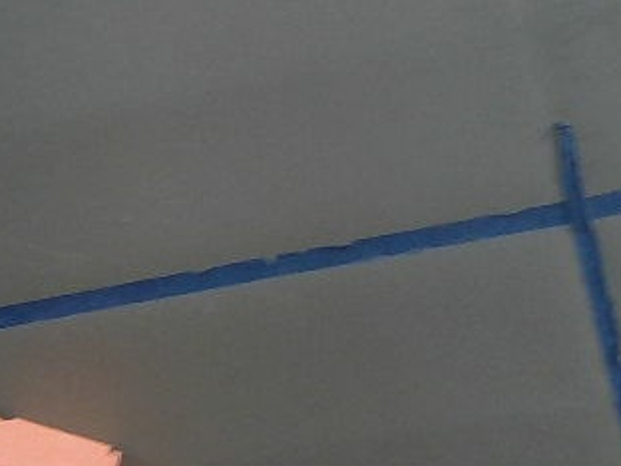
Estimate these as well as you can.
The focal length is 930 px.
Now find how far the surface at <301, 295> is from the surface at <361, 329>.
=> 2.9 cm
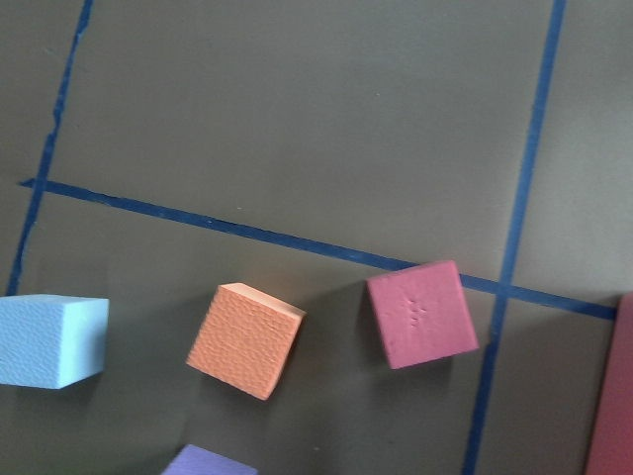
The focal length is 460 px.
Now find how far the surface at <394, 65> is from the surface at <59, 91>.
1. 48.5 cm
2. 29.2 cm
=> 2
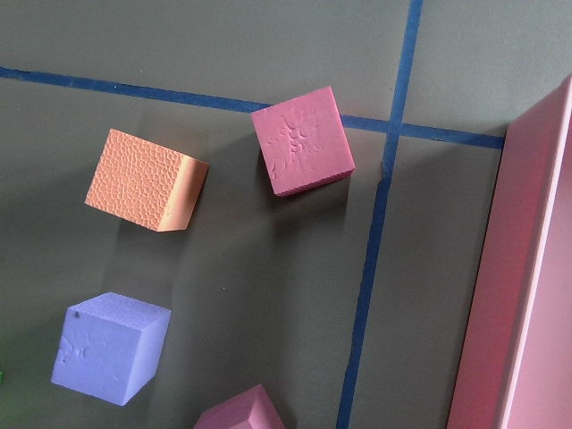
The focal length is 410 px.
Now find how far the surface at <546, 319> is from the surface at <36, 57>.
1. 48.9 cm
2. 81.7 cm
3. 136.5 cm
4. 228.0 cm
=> 1
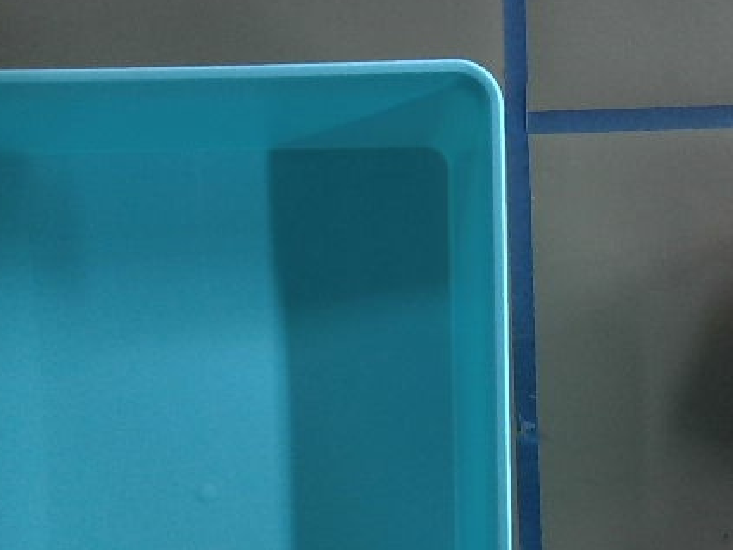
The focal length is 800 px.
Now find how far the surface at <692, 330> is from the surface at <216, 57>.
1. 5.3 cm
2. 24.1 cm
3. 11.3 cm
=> 2
